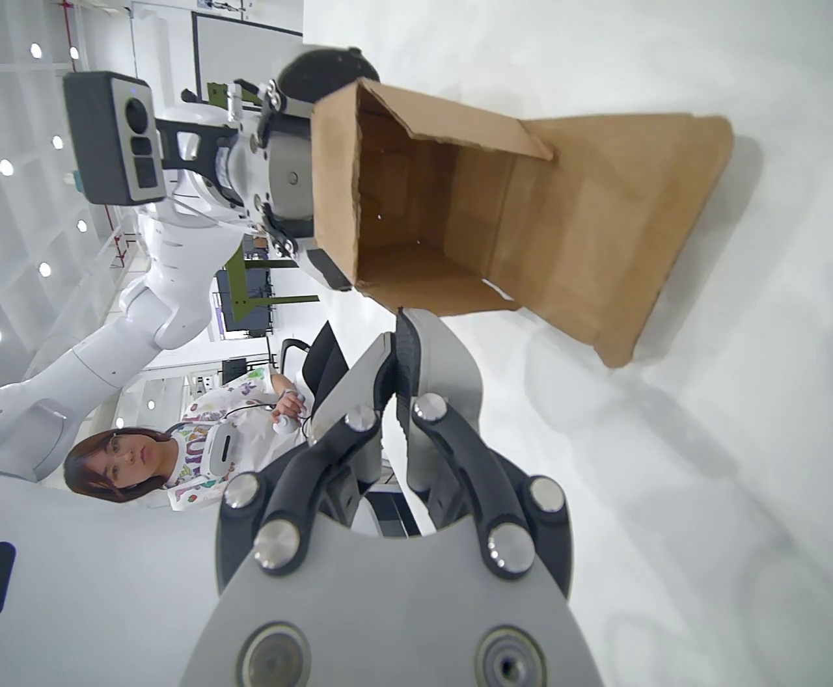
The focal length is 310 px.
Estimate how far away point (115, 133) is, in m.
0.14
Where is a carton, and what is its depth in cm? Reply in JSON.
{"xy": [455, 213], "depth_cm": 18.5}
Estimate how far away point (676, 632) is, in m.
0.10
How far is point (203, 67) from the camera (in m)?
1.24
